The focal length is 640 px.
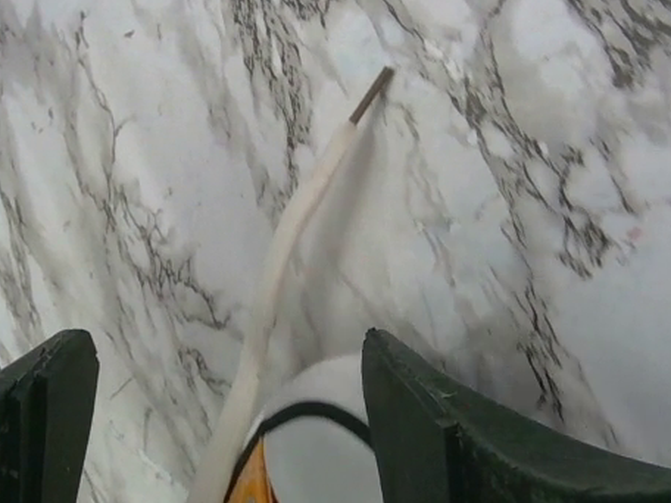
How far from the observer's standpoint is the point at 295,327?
0.700 ft

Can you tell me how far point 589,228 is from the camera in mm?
152

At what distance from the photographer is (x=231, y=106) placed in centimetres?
21.6

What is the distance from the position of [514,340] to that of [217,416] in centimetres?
13.0

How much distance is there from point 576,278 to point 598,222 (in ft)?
0.05

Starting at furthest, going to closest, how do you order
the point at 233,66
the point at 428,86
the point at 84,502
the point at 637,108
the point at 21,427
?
the point at 84,502 > the point at 233,66 > the point at 428,86 > the point at 637,108 > the point at 21,427

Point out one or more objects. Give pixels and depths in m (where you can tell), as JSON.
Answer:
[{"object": "white toe cap", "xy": [336, 469], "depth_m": 0.170}, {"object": "loose lace", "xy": [284, 241]}]

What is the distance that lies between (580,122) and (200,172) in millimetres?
132

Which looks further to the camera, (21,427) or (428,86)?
(428,86)

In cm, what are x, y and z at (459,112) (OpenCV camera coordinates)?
(3.1, -3.5, 16.7)

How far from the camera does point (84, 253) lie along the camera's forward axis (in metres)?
0.29

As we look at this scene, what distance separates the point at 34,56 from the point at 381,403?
26.0cm

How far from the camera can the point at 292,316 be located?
21.4 cm

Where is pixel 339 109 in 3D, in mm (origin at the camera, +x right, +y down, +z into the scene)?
(0, -41, 189)

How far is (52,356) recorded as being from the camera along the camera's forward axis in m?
0.11

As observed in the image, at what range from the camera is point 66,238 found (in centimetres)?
30.2

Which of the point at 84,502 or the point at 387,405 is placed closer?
the point at 387,405

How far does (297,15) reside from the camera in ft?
0.63
